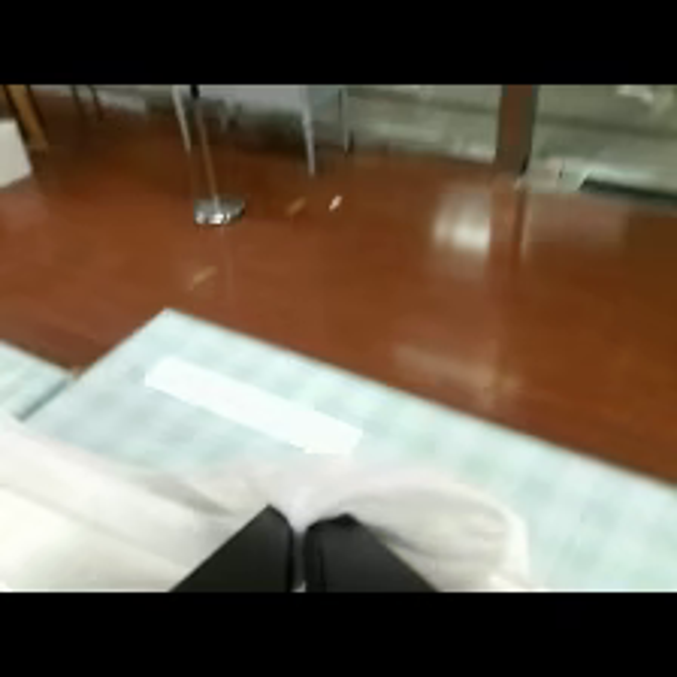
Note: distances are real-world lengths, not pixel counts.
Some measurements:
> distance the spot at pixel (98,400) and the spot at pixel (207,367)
Around 172 millimeters.
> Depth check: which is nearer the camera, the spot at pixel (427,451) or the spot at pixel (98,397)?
Should be the spot at pixel (427,451).
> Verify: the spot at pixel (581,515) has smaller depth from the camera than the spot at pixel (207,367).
Yes.
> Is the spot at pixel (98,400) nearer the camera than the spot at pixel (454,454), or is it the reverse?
The spot at pixel (454,454) is closest.
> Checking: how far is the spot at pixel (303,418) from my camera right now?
The spot at pixel (303,418) sits about 984 millimeters away.
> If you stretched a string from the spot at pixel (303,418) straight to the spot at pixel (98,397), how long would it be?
It comes to 323 millimeters.
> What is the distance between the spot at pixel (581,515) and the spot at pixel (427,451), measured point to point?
The distance is about 200 millimeters.
